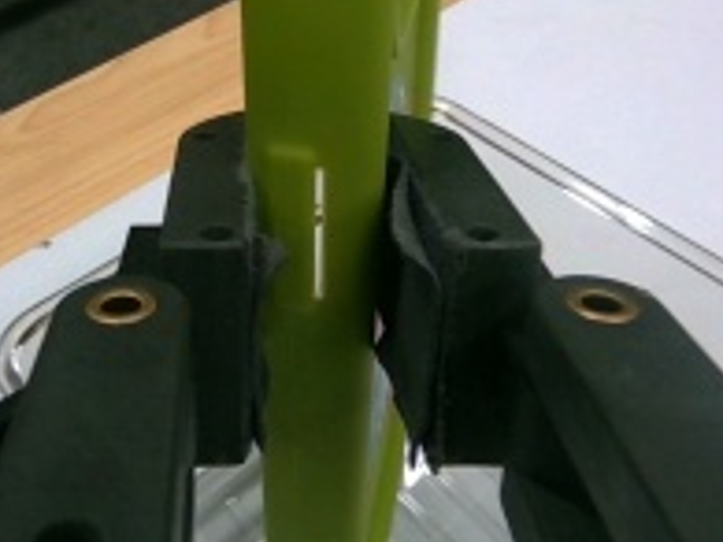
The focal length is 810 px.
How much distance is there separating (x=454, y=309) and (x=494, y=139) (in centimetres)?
19.6

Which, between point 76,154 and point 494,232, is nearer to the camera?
point 494,232

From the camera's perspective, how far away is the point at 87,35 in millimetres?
1511

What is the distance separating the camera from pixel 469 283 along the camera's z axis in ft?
0.27

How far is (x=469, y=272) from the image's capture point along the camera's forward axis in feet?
0.27

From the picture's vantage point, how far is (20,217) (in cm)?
27.6

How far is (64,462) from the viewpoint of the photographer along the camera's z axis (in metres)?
0.06

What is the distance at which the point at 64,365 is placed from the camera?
0.217 ft

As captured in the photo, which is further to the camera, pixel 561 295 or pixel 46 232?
pixel 46 232

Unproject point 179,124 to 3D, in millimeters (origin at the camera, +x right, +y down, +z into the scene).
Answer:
(-72, -58, 308)

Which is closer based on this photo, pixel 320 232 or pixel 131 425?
pixel 131 425

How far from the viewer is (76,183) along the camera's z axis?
11.31 inches

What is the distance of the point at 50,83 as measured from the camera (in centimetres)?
140.6

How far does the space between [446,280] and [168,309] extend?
0.03m

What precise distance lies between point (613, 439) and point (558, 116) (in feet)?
0.75

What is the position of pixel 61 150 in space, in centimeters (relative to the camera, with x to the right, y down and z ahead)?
(-11.7, -4.7, 30.1)

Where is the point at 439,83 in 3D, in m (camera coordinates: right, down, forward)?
(0.027, -0.068, 0.292)

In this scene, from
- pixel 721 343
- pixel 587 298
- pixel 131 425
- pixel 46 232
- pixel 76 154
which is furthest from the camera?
pixel 76 154

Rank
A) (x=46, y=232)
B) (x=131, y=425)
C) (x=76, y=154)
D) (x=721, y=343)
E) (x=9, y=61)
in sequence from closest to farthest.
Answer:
(x=131, y=425) → (x=721, y=343) → (x=46, y=232) → (x=76, y=154) → (x=9, y=61)

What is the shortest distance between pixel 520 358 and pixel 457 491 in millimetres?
112

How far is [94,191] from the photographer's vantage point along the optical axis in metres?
0.28

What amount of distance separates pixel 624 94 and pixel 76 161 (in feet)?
0.66

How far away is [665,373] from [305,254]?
41mm
